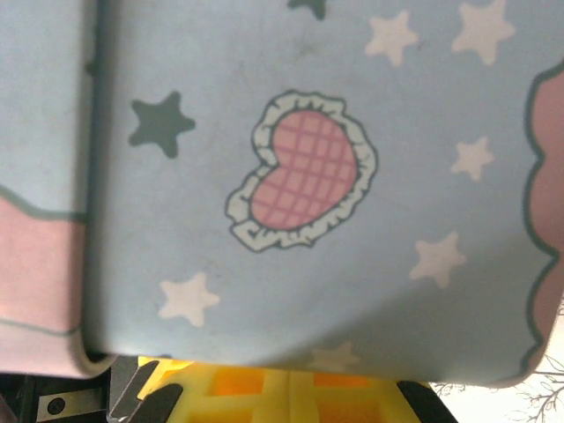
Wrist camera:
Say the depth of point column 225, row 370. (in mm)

70

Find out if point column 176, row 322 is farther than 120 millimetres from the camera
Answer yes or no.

no

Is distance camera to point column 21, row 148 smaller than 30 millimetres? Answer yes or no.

no

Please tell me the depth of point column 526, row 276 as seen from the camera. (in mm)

53

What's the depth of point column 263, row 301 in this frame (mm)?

55

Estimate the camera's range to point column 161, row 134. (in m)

0.049

